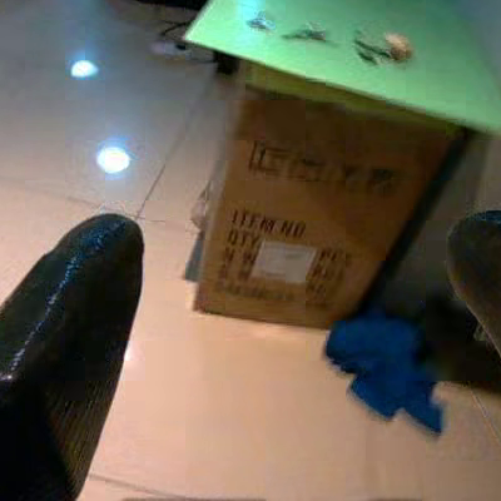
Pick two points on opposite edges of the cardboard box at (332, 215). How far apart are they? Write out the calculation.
Actual size ~ 31.9 cm
Edge pixels: (213, 197), (402, 226)
Apparent size = sqrt((402 - 213)**2 + (226 - 197)**2) = 191 px
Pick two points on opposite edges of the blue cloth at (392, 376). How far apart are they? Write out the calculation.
Actual size ~ 15.0 cm
Edge pixels: (351, 390), (424, 366)
Apparent size = sqrt((424 - 351)**2 + (390 - 366)**2) = 77 px
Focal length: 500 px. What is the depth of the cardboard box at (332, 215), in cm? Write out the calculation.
Distance from the camera = focal length * actual size / apparent size = 500 * 31.9 / 191 = 83.5 cm
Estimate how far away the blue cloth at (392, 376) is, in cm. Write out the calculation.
Distance from the camera = focal length * actual size / apparent size = 500 * 15.0 / 77 = 97.4 cm
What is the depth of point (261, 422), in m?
0.84
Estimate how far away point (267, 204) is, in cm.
81.2
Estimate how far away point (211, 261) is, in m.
0.90
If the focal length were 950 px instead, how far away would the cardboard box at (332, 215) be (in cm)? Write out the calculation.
Distance from the camera = focal length * actual size / apparent size = 950 * 31.9 / 191 = 158.7 cm
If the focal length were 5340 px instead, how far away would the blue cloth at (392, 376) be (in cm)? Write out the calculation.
Distance from the camera = focal length * actual size / apparent size = 5340 * 15.0 / 77 = 1040.3 cm
